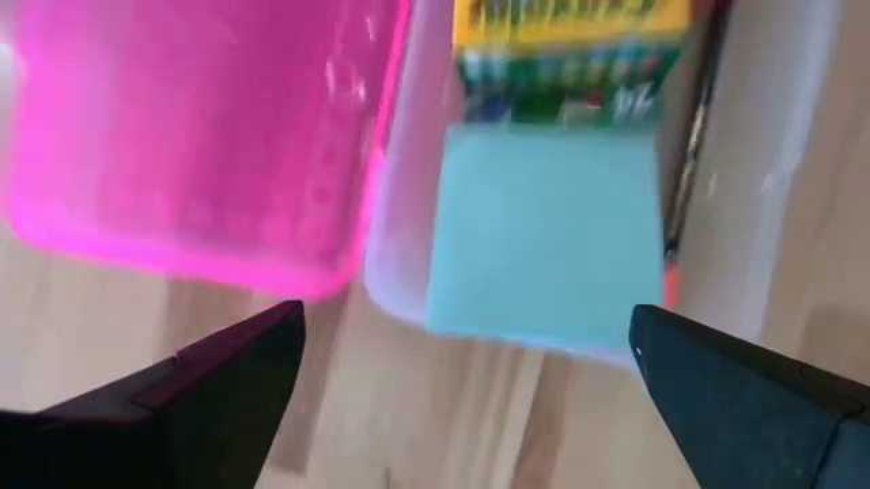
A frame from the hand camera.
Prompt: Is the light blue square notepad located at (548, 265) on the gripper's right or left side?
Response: Right.

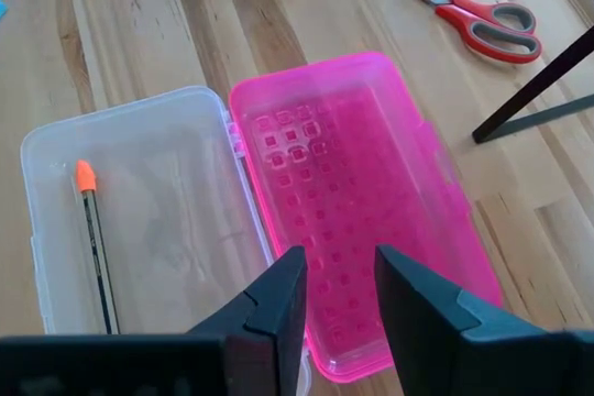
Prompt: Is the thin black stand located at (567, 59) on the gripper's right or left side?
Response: Right.

